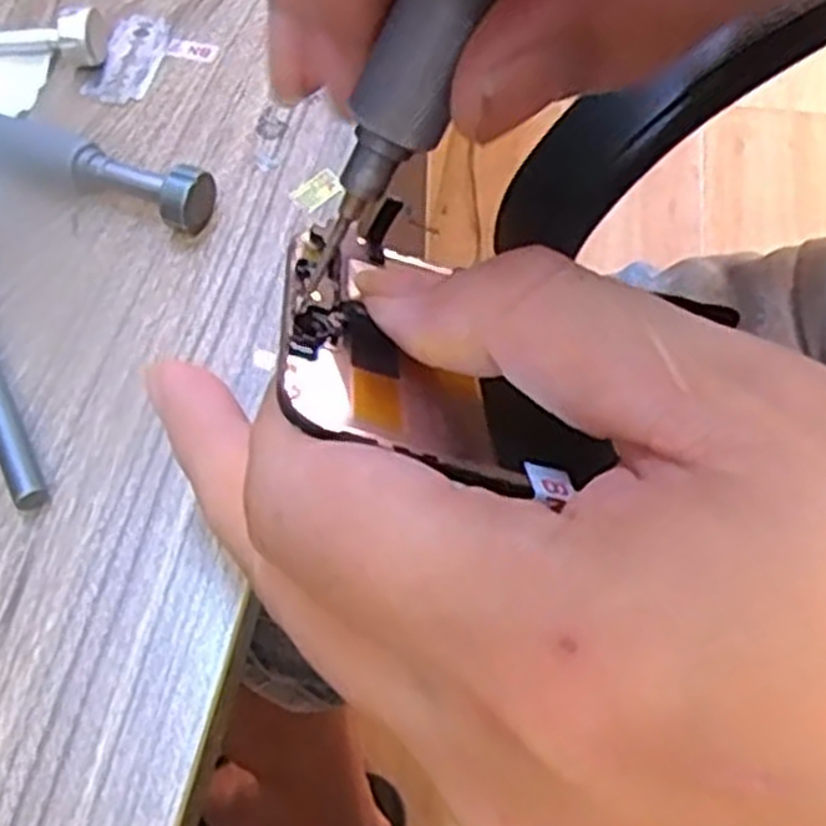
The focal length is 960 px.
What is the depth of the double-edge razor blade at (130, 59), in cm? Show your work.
Endpoints: (156, 17), (106, 103)
Actual size ≈ 3.3 cm
Apparent size = √((156 − 106)² + (103 − 17)²) = 99 px
Depth = focal length × actual size ÷ apparent size = 960 × 3.3 ÷ 99 = 32.0 cm
